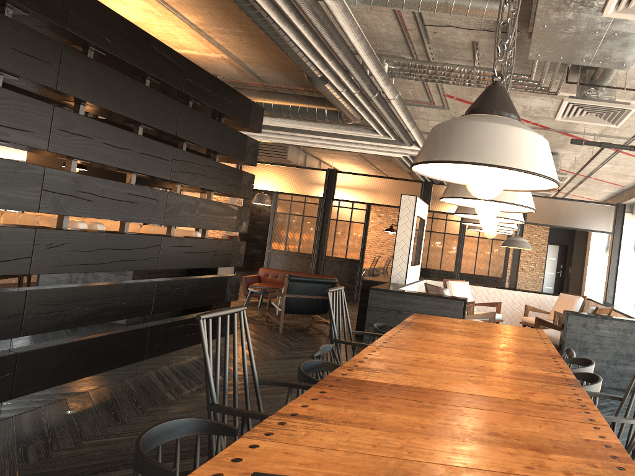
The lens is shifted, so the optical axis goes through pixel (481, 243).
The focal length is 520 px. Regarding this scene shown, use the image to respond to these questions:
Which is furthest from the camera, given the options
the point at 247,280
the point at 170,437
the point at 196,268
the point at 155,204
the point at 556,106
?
the point at 247,280

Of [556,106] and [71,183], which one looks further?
[556,106]

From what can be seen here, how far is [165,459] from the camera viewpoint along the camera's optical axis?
9.61 feet

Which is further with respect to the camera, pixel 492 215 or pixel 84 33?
pixel 84 33

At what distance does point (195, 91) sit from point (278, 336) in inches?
131

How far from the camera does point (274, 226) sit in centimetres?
1159

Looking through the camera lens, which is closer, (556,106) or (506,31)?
(506,31)

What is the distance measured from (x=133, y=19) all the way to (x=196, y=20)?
2.23 feet

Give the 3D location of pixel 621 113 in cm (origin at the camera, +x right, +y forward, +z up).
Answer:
(119, 438, 111)

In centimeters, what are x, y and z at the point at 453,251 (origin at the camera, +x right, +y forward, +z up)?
(-61, 1148, -19)

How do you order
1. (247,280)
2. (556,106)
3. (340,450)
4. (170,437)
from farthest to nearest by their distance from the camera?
(247,280), (556,106), (170,437), (340,450)

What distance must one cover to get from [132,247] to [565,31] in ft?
11.9

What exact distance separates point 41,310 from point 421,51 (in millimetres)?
3368

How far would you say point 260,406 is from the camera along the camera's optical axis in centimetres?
222

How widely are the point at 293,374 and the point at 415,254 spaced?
3275 mm

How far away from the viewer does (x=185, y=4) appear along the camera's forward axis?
4.20m

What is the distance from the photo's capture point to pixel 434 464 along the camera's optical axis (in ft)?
4.62

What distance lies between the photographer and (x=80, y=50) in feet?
11.9

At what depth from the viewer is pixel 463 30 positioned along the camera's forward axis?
404 cm

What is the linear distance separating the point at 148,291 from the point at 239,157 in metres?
1.80

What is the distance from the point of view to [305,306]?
7.24m

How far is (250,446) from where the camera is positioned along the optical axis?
4.52ft

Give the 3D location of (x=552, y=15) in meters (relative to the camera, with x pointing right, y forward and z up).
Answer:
(0.43, 3.12, 1.38)
